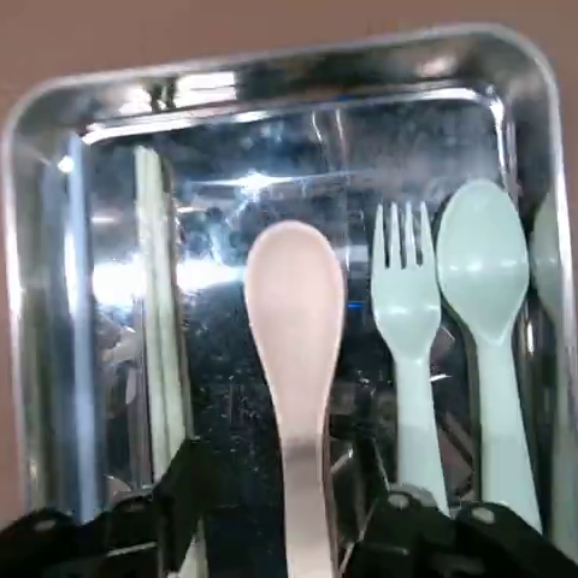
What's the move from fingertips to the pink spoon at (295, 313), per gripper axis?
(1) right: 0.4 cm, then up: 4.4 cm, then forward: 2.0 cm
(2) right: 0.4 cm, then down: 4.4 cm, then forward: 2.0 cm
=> 1
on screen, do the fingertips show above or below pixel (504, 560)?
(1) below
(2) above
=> 2
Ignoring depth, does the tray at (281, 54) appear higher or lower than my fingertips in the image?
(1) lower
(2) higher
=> 2
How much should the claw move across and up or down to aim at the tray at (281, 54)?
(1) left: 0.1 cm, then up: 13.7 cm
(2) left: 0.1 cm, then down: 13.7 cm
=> 1
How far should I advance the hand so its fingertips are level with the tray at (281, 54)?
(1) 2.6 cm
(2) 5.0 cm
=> 1
